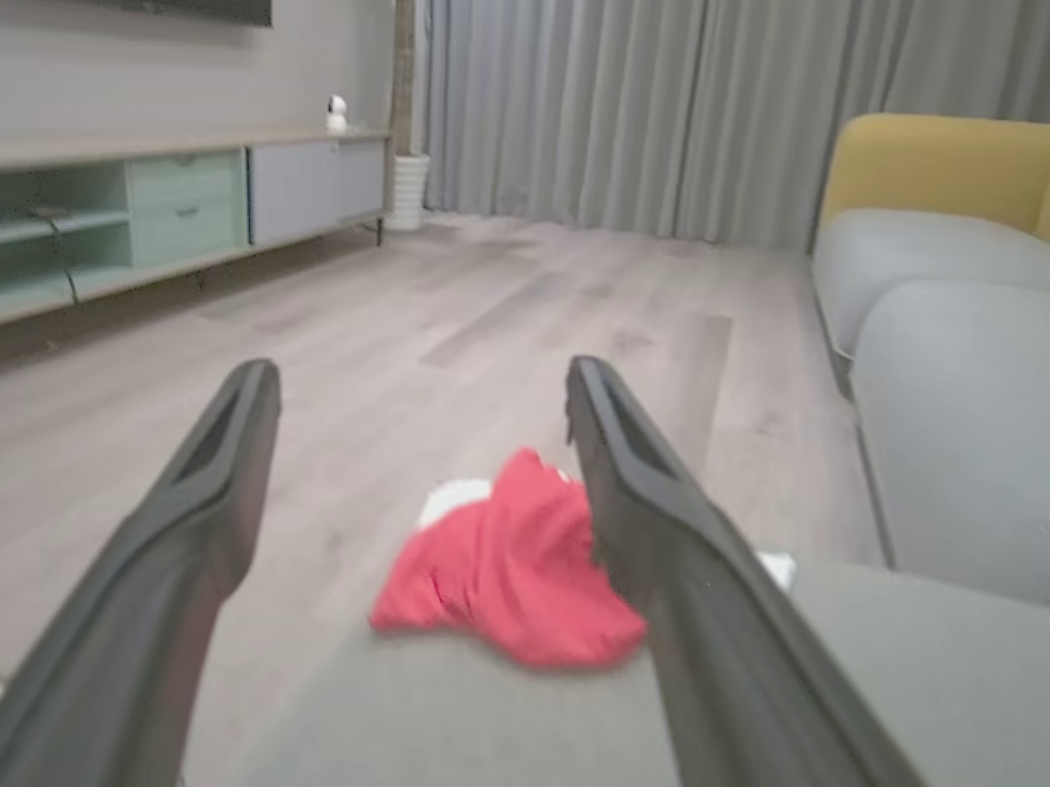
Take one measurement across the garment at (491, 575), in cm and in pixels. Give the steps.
True span ≈ 12.5 cm
Opposite edges: (444, 515), (564, 668)
Span in pixels = √((564 − 444)² + (668 − 515)²) = 194 px
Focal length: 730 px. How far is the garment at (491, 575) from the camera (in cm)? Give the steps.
Depth = focal length × true span ÷ span in pixels = 730 × 12.5 ÷ 194 = 47.0 cm
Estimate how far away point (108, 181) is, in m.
1.905
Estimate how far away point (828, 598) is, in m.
0.463
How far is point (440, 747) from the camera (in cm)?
35.7
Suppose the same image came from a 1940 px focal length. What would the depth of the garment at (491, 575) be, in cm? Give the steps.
Depth = focal length × true span ÷ span in pixels = 1940 × 12.5 ÷ 194 = 125.0 cm
